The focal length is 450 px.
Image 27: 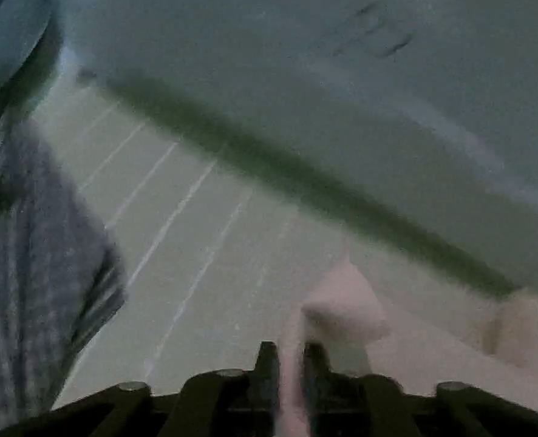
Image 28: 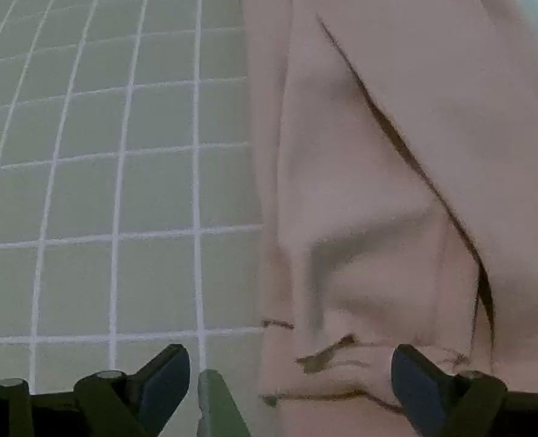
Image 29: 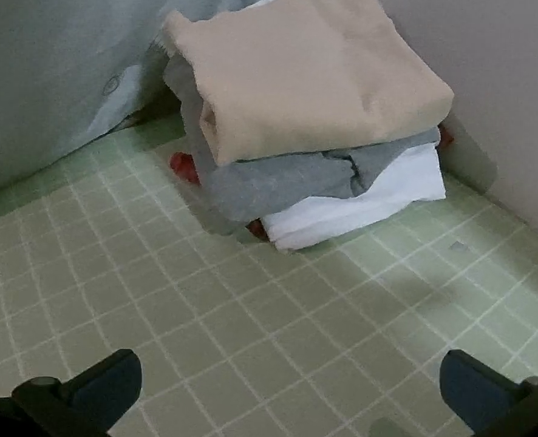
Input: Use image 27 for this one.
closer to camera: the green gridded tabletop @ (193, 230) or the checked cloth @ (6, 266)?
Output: the checked cloth
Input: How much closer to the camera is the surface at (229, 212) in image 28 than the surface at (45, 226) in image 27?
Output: 2.3 inches
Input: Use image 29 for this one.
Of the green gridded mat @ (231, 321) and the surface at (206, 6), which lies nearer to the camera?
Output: the green gridded mat @ (231, 321)
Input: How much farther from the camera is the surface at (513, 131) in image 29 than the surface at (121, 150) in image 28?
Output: 7.6 inches
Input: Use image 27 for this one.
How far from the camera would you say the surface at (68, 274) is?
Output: 9.5 inches
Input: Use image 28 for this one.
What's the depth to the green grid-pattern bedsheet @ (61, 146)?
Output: 8.5 inches
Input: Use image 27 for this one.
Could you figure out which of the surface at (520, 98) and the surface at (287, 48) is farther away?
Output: the surface at (287, 48)
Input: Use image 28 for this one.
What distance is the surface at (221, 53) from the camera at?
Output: 9.8 inches
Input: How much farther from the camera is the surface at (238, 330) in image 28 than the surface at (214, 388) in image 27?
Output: 3.4 inches
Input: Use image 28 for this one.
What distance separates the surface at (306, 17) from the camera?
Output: 9.3 inches
